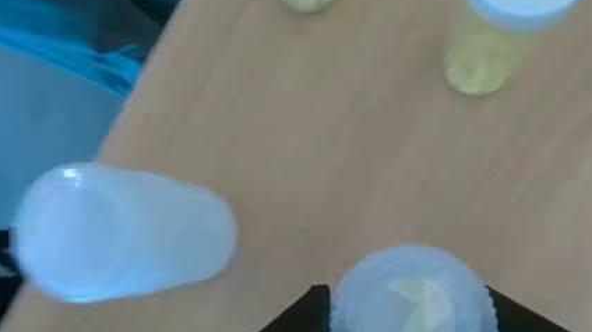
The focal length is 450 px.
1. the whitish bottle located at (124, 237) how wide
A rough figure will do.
3 centimetres
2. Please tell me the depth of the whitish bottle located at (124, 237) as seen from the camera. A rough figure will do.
10 centimetres
